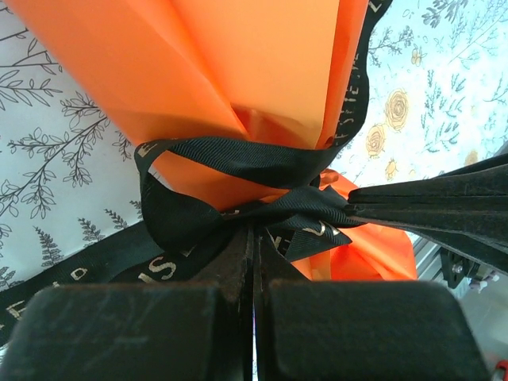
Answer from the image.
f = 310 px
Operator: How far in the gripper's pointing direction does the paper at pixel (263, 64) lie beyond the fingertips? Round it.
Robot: approximately 1 cm
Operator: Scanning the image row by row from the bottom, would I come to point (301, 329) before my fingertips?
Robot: yes
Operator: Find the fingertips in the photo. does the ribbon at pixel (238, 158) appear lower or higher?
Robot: higher
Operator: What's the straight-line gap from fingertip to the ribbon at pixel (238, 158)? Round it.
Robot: approximately 5 cm
